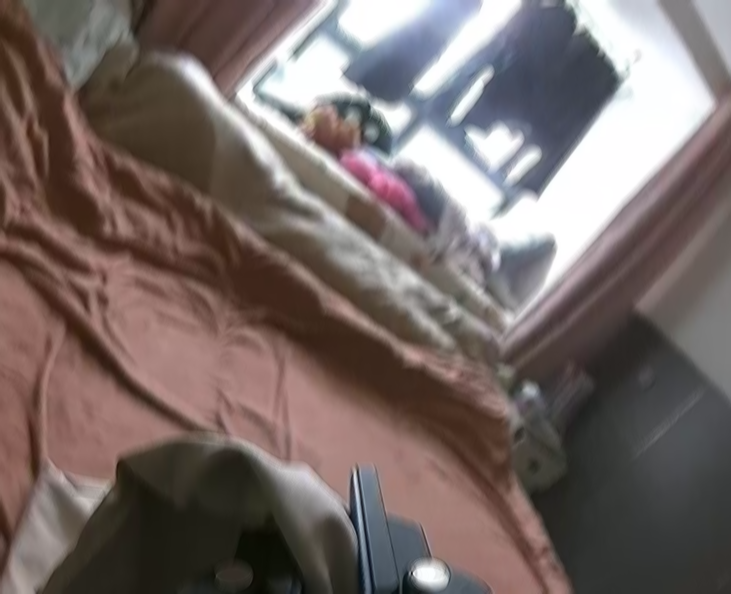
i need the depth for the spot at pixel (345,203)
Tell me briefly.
I'd say 1.71 meters.
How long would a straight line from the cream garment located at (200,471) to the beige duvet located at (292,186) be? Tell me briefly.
Looks like 1.20 meters.
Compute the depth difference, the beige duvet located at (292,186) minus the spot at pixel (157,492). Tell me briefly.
The beige duvet located at (292,186) sits 1.14 meters further back.
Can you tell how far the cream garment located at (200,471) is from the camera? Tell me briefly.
I'd estimate 0.10 meters.
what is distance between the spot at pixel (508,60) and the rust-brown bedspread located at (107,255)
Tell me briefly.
~1.90 meters
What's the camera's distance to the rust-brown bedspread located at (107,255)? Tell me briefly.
It's 0.66 meters away.
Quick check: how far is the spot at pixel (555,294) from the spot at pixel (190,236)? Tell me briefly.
About 1.53 meters, straight-line.
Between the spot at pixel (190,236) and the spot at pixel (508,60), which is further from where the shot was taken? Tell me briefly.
The spot at pixel (508,60).
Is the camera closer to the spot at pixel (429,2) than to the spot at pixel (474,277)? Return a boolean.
True
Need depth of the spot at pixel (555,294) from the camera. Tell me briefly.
Looks like 1.88 meters.
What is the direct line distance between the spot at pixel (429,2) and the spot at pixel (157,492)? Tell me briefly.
Somewhere around 2.13 meters.
